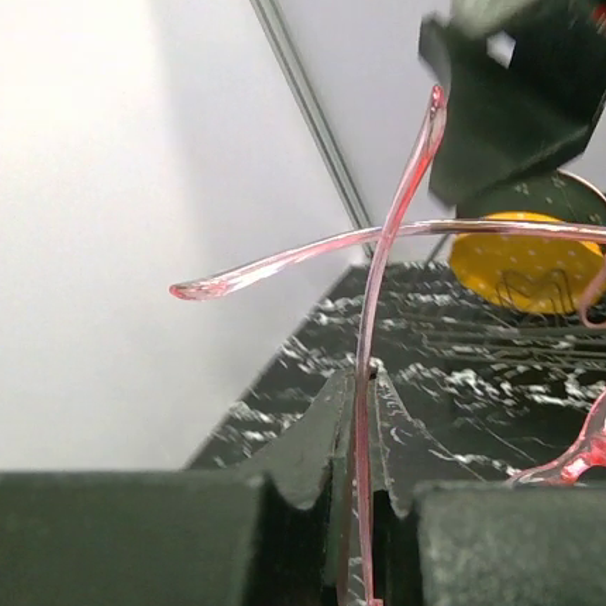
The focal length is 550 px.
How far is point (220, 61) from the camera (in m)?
0.812
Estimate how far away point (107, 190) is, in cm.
68.6
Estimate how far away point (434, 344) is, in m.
0.797
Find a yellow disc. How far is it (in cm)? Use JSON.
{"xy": [536, 275], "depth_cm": 69.5}
